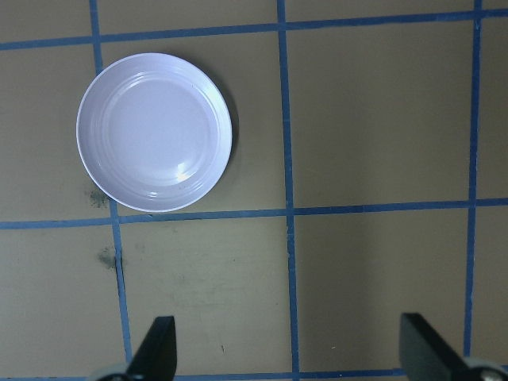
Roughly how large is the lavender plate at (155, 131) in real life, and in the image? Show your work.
Real size ≈ 20.0 cm
Edges: (153, 53), (153, 212)
Size in the image = 212 - 53 = 159 px
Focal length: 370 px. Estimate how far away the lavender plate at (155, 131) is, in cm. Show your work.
Distance = focal length · real size / size in the image = 370 · 20.0 / 159 = 46.5 cm
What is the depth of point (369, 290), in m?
0.506
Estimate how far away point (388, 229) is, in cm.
49.4
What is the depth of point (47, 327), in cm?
53.2
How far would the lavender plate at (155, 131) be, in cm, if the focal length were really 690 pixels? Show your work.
Distance = focal length · real size / size in the image = 690 · 20.0 / 159 = 86.8 cm
